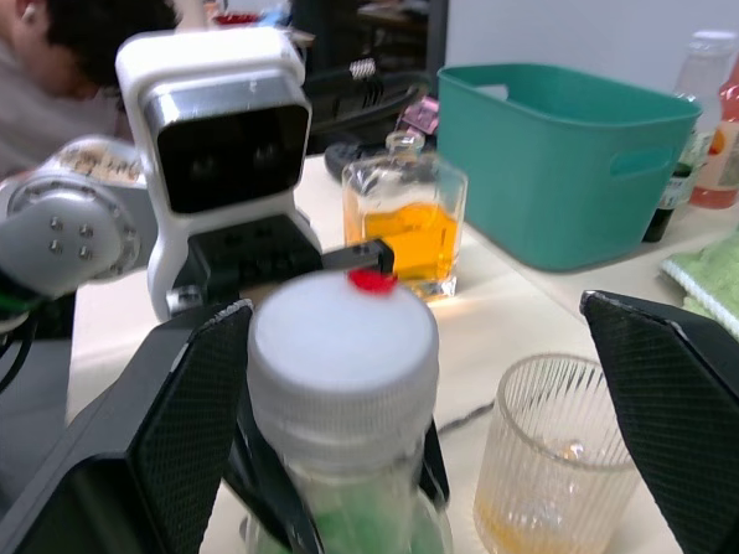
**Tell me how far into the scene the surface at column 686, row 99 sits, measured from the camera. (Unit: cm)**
Close to 43.3 centimetres.

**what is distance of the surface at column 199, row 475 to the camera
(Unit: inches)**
Close to 2.9 inches.

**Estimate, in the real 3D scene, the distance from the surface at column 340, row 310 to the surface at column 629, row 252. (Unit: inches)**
That's roughly 19.2 inches.

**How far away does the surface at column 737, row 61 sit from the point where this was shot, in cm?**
50.8 centimetres or so.

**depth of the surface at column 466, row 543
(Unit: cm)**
26.0 centimetres, roughly.

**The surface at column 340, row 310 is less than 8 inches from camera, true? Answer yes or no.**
Yes.

